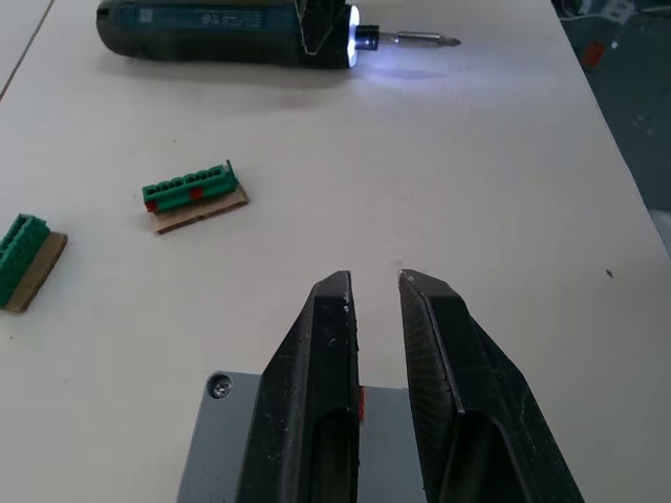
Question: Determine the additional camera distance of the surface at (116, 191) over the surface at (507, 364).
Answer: approximately 0.171 metres

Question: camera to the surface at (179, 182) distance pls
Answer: approximately 0.216 metres

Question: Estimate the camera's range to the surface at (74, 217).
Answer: approximately 0.230 metres

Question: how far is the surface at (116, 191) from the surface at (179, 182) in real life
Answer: approximately 0.051 metres

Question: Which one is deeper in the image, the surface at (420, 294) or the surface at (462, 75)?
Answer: the surface at (462, 75)

